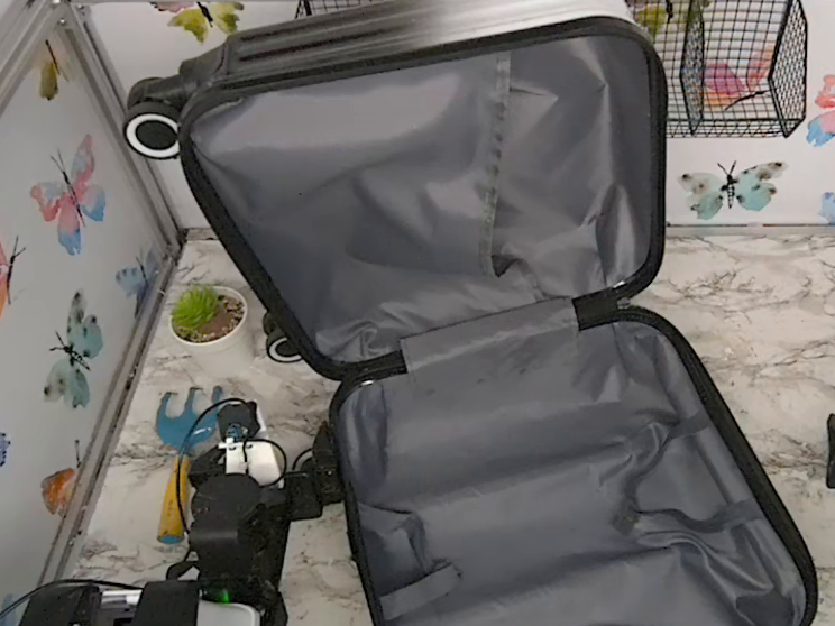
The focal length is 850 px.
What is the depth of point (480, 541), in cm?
92.3
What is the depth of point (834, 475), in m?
0.861
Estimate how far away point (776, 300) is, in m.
1.152
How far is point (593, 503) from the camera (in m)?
0.946
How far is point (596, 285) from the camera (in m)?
1.008
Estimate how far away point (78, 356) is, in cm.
105.8
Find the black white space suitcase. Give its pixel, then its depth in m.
(554, 495), 0.949 m
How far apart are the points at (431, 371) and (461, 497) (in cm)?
14.4
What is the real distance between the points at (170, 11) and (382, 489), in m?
0.616
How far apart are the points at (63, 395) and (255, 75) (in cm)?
56.6
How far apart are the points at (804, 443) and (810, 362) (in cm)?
12.4
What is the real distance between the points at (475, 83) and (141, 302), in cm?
73.5
